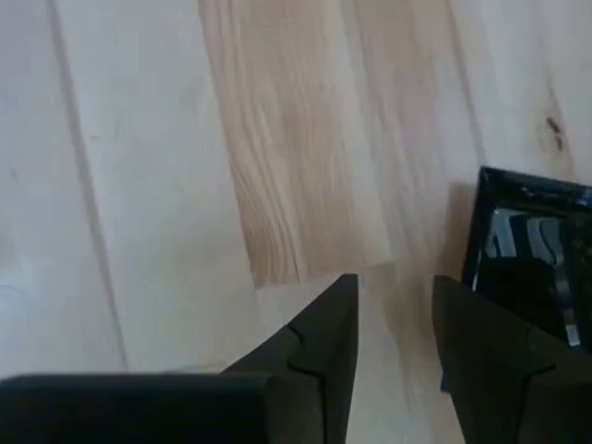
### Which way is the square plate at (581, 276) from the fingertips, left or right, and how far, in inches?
2.0 inches to the right.

